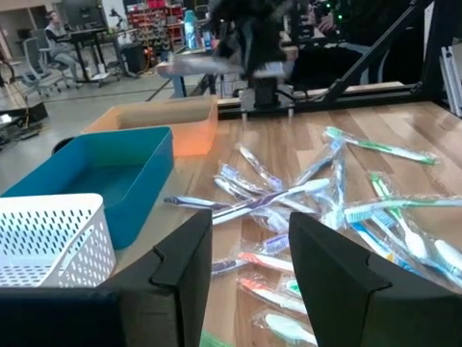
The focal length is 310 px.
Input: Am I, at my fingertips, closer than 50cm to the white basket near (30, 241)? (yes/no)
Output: Yes.
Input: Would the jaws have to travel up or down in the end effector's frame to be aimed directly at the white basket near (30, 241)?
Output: Down.
